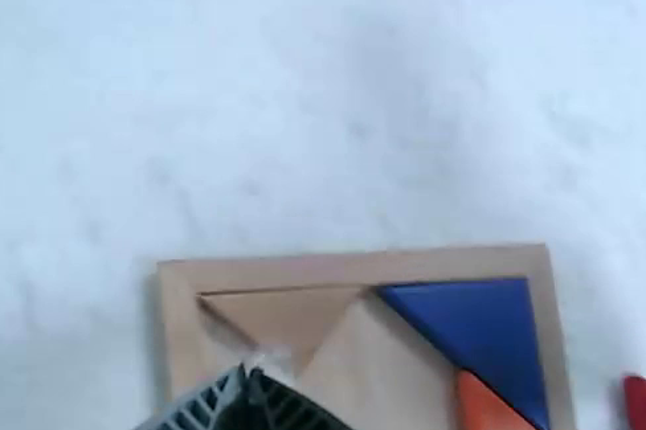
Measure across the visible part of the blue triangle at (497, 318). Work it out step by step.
Real span ≈ 3.4 cm
Edge pixels: (459, 367), (526, 283)
Span in pixels = √((526 − 459)² + (367 − 283)²) = 107 px
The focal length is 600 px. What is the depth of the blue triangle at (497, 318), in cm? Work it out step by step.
Depth = focal length × real span / span in pixels = 600 × 3.4 / 107 = 19.1 cm
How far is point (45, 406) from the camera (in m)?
0.159
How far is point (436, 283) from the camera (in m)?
0.179
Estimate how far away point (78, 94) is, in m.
0.172
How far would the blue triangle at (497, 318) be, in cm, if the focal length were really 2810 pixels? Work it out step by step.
Depth = focal length × real span / span in pixels = 2810 × 3.4 / 107 = 89.3 cm
